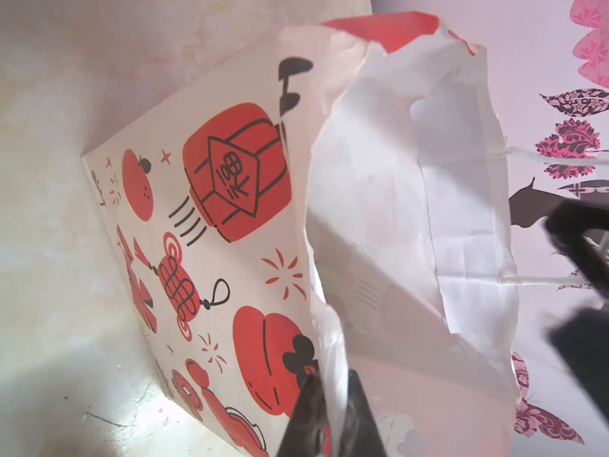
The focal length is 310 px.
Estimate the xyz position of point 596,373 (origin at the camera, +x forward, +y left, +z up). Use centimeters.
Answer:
(7.7, -7.7, -3.6)

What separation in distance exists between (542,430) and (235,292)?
74.5 centimetres

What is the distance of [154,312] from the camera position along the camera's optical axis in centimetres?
22.0

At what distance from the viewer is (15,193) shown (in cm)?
23.0

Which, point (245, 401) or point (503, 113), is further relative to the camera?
point (503, 113)

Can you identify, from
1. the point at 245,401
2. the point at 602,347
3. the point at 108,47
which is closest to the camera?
the point at 602,347

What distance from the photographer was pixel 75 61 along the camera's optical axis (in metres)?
0.25

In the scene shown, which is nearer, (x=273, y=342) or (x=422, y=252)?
(x=273, y=342)

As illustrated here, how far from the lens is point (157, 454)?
11.54 inches

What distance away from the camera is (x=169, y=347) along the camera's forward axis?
0.22m

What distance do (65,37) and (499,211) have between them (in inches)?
13.18

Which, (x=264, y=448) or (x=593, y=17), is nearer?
(x=264, y=448)

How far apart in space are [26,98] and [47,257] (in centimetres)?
10.7

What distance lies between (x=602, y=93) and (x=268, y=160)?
1.844 feet

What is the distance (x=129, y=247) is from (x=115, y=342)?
9.5cm

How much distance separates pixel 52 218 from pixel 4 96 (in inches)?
3.24

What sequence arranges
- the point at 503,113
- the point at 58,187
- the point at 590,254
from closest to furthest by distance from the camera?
the point at 590,254 < the point at 58,187 < the point at 503,113

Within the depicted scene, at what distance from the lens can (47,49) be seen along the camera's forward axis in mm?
240

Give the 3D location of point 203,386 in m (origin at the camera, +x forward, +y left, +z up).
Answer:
(0.199, 0.060, -0.090)

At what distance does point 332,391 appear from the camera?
7.7cm

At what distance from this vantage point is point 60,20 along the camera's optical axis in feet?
0.81

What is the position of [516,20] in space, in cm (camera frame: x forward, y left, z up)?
(45.4, -34.0, 31.2)

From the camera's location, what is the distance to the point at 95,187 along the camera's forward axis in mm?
248
